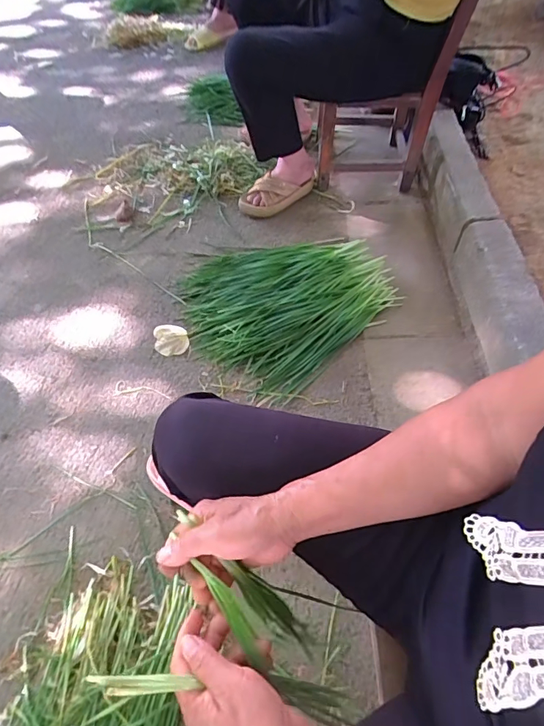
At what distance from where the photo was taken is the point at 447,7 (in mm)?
1281

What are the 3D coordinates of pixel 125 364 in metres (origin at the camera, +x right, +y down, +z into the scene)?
(-0.330, 0.004, 0.997)

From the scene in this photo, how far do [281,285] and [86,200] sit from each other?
0.72 meters

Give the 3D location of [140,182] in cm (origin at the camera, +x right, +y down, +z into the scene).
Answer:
(-41.0, -56.0, 138.3)

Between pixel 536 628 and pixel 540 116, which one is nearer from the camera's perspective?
pixel 536 628

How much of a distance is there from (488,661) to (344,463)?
169 mm

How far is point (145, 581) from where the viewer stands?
2.471ft

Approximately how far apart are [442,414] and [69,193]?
4.545 ft

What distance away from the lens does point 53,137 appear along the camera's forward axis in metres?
1.57

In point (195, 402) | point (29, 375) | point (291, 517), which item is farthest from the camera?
point (29, 375)

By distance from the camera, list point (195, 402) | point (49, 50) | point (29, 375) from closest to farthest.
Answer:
point (195, 402), point (29, 375), point (49, 50)

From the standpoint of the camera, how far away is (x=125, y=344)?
102.9 cm

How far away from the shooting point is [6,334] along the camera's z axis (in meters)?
1.05

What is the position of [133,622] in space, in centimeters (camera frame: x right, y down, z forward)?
(-21.8, 41.0, 70.1)

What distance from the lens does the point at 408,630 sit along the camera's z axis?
0.39 m

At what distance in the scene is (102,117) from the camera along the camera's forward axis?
65.75 inches

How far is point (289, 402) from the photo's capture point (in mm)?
927

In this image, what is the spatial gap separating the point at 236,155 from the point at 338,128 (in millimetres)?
391

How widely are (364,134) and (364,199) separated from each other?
39.5cm

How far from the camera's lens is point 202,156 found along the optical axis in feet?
4.60

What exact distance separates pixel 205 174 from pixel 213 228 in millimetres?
205

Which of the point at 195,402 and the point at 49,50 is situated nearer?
the point at 195,402

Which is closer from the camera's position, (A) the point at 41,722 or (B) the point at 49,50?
(A) the point at 41,722
